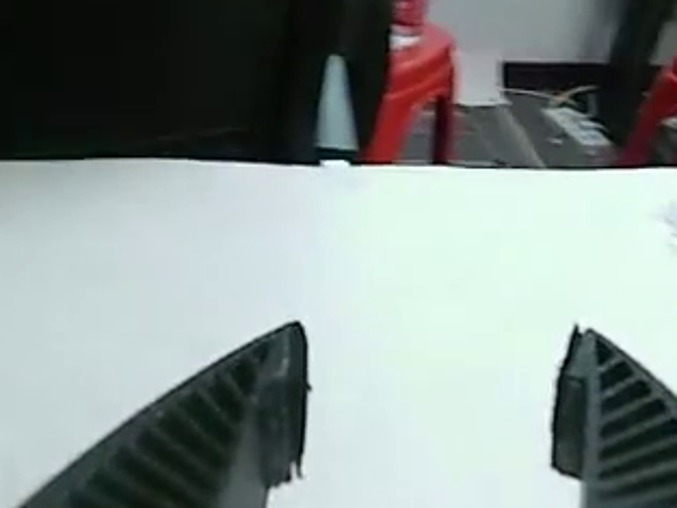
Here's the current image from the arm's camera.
The actual distance between the spot at pixel (202, 61) and the spot at pixel (388, 359) is close to 29 cm.
The spot at pixel (518, 321) has a depth from the camera of 41 cm.
Looking through the camera, the spot at pixel (3, 165) is about 47 cm away.
The depth of the spot at pixel (202, 61) minus the depth of the spot at pixel (85, 230) comes out to 17 cm.
